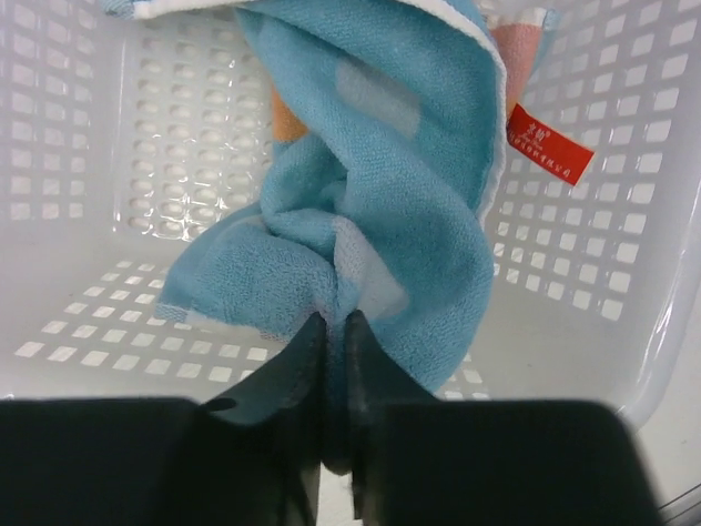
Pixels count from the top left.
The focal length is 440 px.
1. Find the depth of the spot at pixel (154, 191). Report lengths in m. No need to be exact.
0.22 m.
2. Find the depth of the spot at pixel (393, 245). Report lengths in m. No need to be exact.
0.17 m.
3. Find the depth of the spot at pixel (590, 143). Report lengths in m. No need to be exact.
0.18 m.
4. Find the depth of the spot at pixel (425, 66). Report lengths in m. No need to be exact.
0.17 m.
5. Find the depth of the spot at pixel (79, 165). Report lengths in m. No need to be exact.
0.20 m.
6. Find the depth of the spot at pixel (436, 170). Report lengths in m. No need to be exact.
0.18 m.
